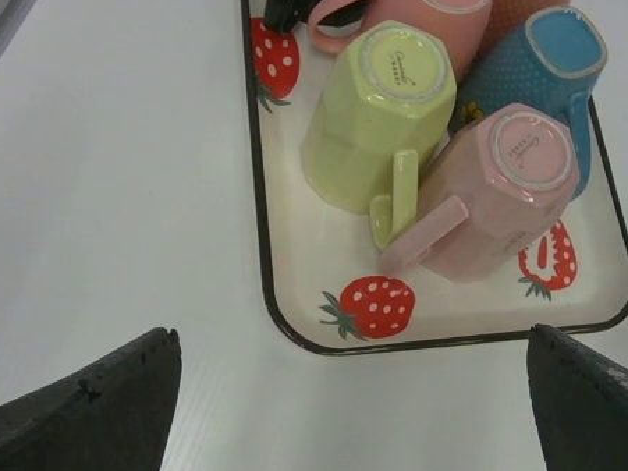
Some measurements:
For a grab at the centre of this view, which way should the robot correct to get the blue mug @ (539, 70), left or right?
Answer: right
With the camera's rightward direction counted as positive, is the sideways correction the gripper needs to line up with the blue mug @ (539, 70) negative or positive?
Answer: positive
